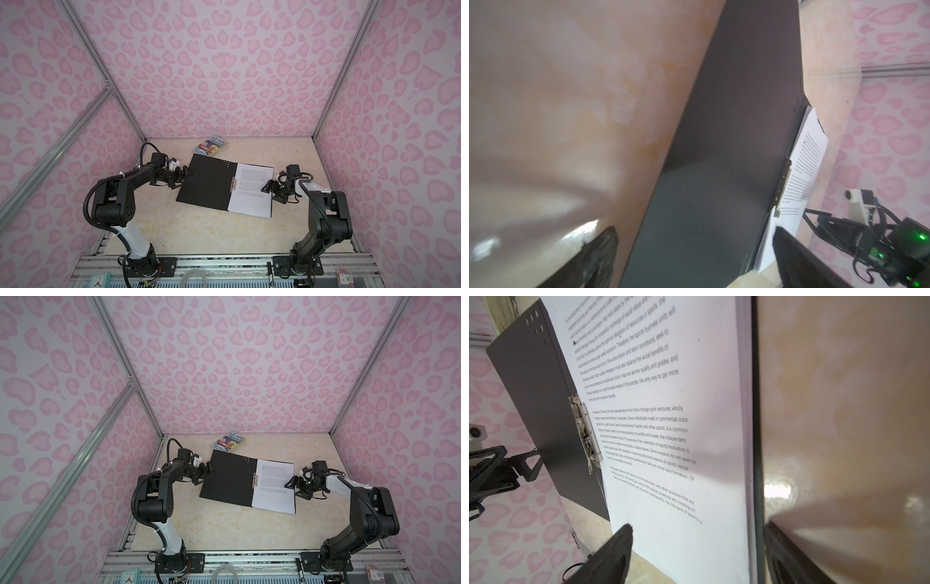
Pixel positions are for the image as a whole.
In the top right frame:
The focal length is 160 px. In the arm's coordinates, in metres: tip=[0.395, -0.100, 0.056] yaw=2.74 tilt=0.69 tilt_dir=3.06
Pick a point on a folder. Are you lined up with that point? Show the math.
Folder: at (718, 149)
Where the gripper would land if it went straight down: (655, 200)
Gap right in the picture ≈ 0.048 m
Gap up in the picture ≈ 0.035 m
Picture right, in the arm's axes = (cos(yaw), sin(yaw)) = (cos(2.74), sin(2.74)) = (-0.920, 0.391)
Picture up, in the arm's axes = (-sin(yaw), cos(yaw)) = (-0.391, -0.920)
Move = gap right × picture right + gap up × picture up = 0.048 × (-0.920, 0.391) + 0.035 × (-0.391, -0.920) = (-0.058, -0.013) m
New position = tip + move = (0.395, -0.100) + (-0.058, -0.013) = (0.337, -0.113) m
Length of the move = √((-0.058)² + (-0.013)²) = 0.059 m
Lined up (within 0.02 m)? 0.059 ≥ 0.02, so no
